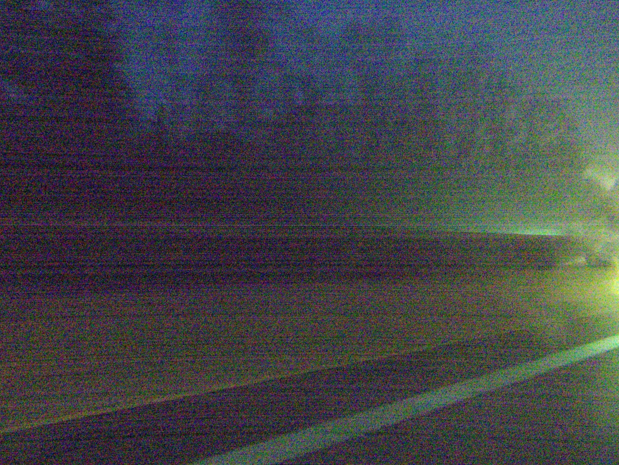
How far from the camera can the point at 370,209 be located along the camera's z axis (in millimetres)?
44018

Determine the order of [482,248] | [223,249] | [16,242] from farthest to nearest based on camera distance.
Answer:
[482,248] → [223,249] → [16,242]

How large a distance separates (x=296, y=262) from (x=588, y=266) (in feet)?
23.1

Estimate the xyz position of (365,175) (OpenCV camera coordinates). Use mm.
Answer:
(7121, -6994, 49213)

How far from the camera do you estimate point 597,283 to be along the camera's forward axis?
8698 mm

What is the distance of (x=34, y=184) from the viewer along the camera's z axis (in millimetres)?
27765

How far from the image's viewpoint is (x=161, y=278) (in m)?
3.98

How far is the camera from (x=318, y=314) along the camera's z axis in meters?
4.57

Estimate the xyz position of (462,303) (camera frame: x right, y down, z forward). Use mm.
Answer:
(2421, 1087, 6070)

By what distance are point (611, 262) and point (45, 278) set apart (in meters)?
11.3

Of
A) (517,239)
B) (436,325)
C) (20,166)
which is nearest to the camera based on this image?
(436,325)

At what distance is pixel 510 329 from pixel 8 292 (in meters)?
6.79

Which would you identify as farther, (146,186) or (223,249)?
(146,186)

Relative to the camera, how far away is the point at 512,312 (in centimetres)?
661

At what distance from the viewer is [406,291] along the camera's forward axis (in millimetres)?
5352

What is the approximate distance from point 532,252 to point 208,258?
310 inches

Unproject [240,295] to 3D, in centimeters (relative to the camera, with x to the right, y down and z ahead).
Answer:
(-74, 64, 402)

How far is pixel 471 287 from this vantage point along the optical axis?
6.20 m

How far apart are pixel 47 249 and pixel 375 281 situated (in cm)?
390

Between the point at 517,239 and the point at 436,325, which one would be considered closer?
the point at 436,325

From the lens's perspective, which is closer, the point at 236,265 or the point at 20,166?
the point at 236,265

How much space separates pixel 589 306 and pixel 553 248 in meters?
2.36

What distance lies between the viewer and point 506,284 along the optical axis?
6.75m
